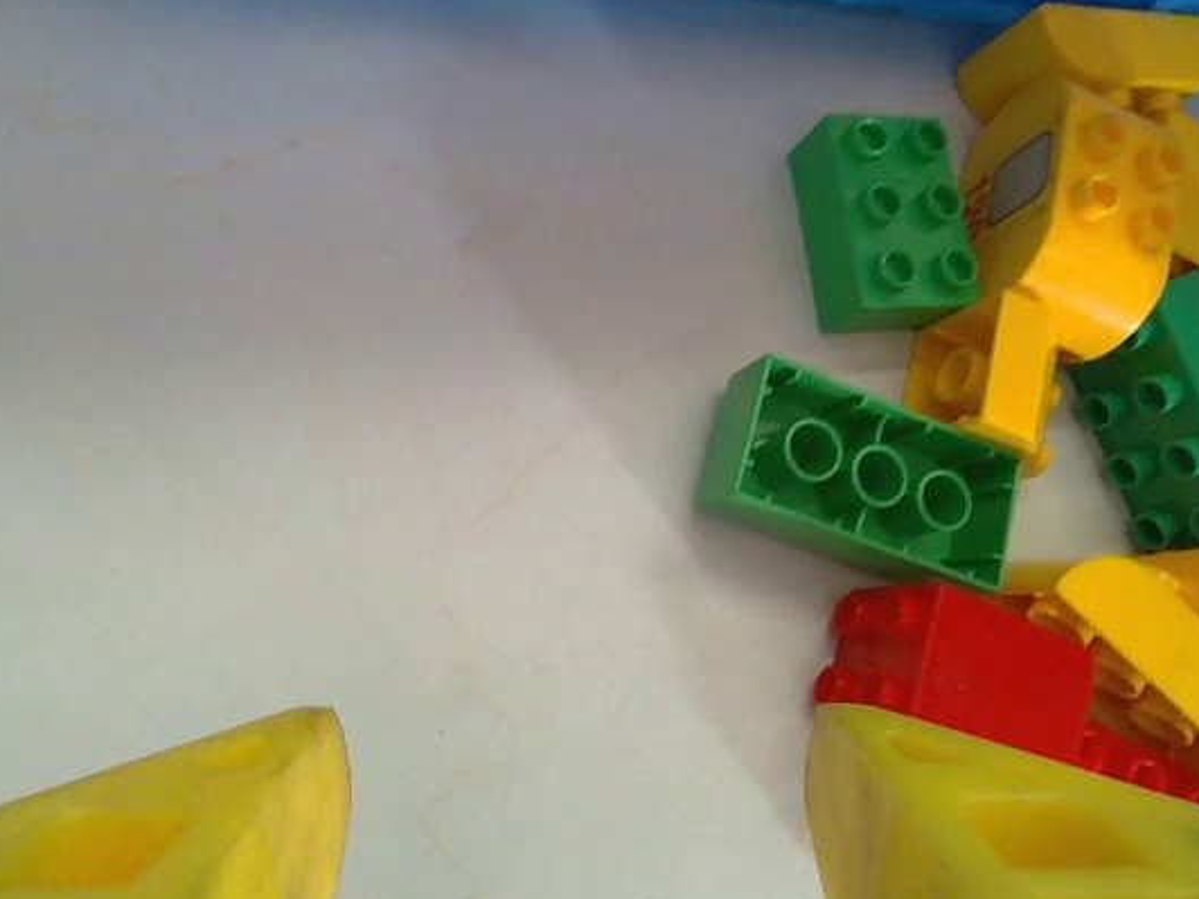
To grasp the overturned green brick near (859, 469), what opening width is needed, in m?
0.035 metres
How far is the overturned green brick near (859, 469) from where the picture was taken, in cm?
19.3 centimetres
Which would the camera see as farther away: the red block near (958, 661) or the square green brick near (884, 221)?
The square green brick
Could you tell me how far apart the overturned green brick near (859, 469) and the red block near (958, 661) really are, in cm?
4.4 centimetres
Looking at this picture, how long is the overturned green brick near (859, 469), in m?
0.067 metres
